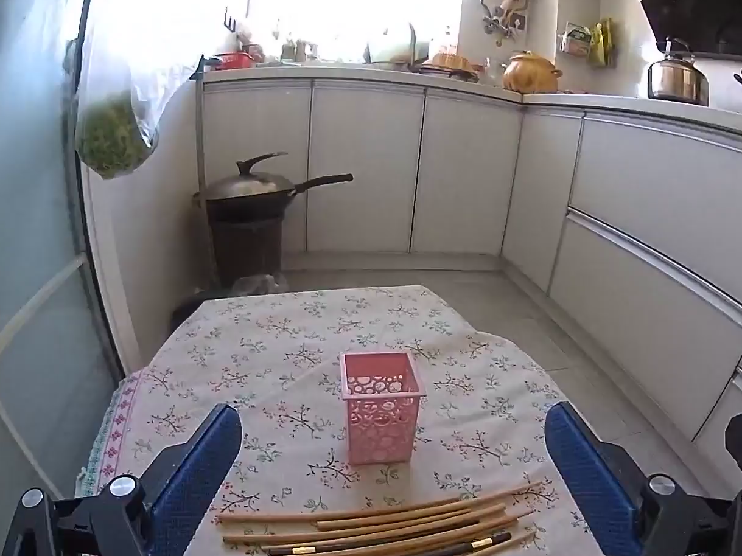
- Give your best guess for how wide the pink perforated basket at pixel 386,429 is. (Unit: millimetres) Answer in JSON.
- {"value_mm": 68}
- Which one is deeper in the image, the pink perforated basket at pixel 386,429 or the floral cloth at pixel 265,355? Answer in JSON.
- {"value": "floral cloth"}
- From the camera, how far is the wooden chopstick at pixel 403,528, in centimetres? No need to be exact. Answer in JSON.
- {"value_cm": 30}
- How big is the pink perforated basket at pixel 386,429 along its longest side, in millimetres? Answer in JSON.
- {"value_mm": 119}
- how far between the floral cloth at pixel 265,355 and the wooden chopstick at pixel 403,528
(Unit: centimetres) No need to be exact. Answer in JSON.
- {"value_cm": 32}
